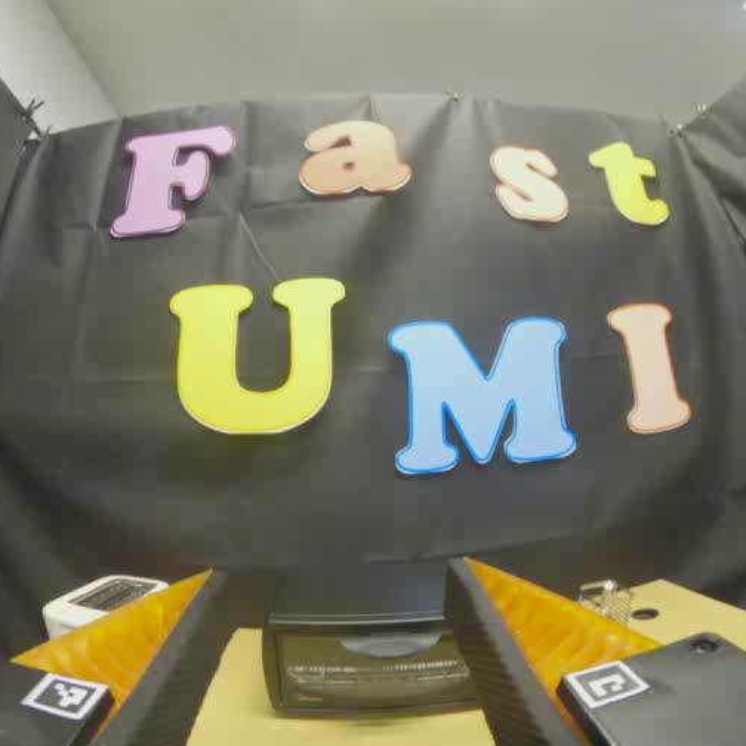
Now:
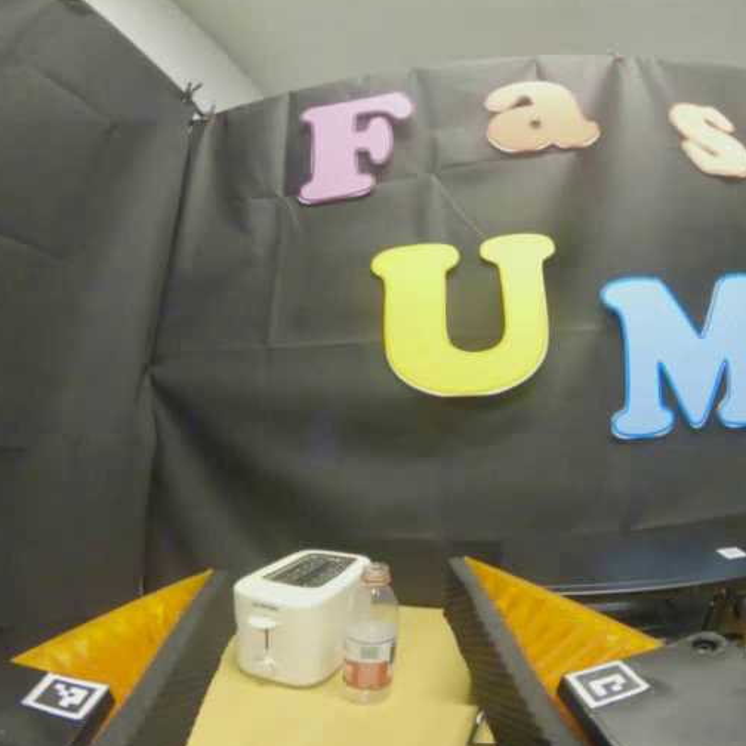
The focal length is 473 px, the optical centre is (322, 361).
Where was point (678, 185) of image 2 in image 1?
[483, 230]
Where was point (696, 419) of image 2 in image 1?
[481, 455]
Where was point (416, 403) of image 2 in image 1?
[209, 438]
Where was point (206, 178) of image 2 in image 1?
[28, 203]
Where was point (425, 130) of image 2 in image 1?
[242, 167]
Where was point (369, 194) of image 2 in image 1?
[177, 230]
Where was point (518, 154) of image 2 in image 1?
[326, 196]
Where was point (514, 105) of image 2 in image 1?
[332, 146]
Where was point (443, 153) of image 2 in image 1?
[254, 191]
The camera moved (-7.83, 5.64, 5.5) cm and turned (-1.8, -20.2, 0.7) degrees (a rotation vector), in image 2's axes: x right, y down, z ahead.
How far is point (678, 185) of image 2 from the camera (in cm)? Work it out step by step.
In image 1: (483, 230)
Lens distortion: too large to triangulate
Depth ≈ 72.1 cm
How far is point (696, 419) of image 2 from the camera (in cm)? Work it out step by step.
In image 1: (481, 455)
Lens distortion: too large to triangulate
Depth ≈ 63.7 cm
